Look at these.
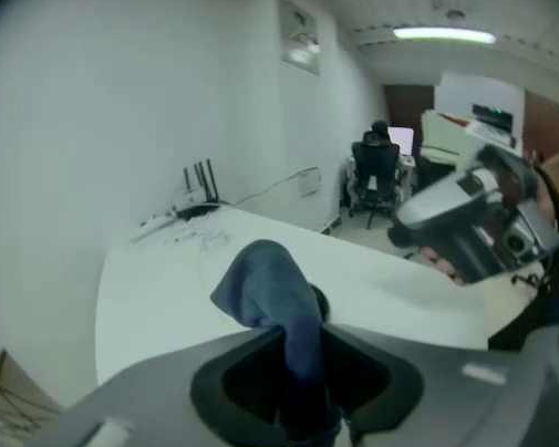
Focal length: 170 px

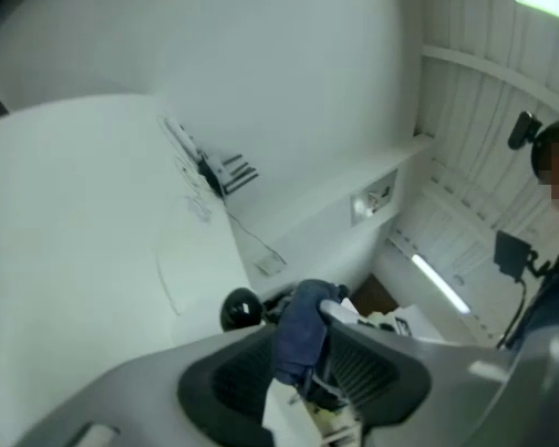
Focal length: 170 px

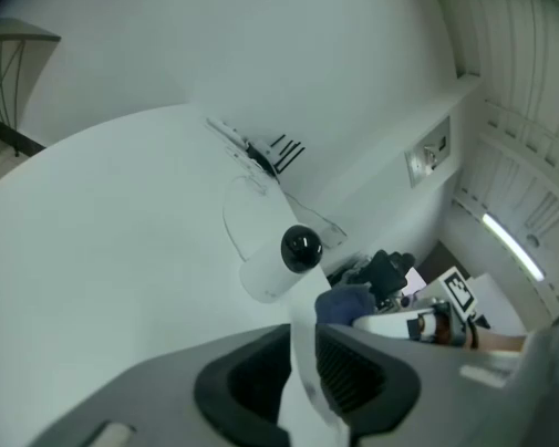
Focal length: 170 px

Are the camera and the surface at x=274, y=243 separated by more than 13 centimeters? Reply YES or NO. YES
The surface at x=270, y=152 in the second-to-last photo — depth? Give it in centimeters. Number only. 105.6
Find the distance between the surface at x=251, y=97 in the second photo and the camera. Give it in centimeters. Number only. 80.2
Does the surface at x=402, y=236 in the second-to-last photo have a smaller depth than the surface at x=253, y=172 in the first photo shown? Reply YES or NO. NO
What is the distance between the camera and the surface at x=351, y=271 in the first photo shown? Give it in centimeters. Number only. 30.5
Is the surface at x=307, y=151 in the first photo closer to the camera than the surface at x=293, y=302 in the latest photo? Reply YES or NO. NO
